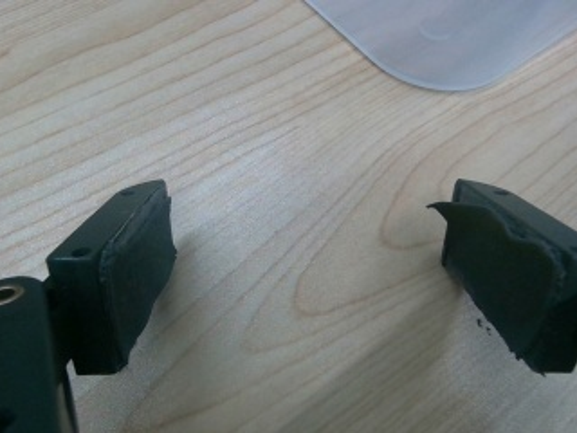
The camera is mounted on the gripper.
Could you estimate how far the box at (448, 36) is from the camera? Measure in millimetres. 142 mm
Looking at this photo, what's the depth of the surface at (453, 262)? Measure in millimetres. 102 mm
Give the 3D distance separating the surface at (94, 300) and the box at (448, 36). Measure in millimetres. 142 mm
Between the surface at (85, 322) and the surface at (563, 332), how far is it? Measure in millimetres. 82 mm
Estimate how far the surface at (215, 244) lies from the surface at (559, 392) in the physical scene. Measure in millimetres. 93 mm
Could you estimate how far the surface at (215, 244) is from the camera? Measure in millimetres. 107 mm
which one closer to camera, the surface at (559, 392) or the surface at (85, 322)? The surface at (85, 322)
